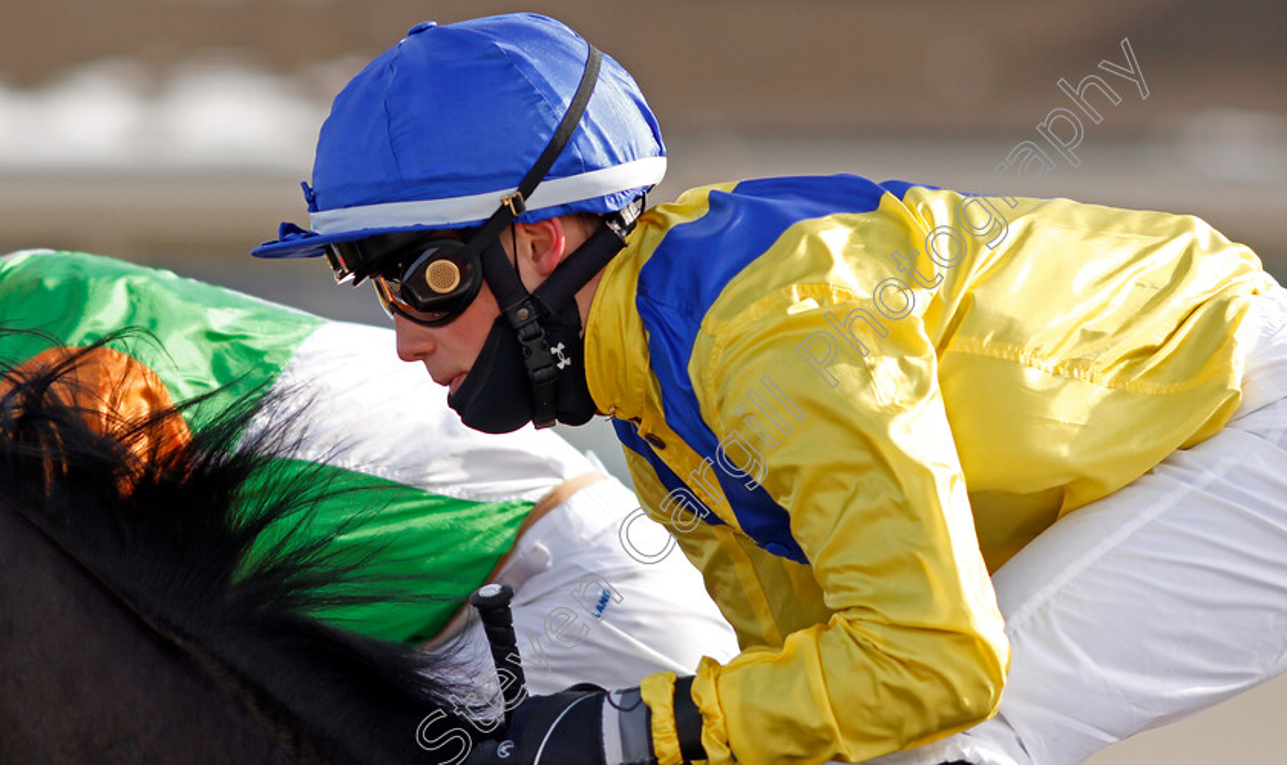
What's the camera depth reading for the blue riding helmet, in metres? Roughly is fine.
approximately 1.3 meters

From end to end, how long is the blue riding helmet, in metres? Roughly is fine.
approximately 0.3 meters

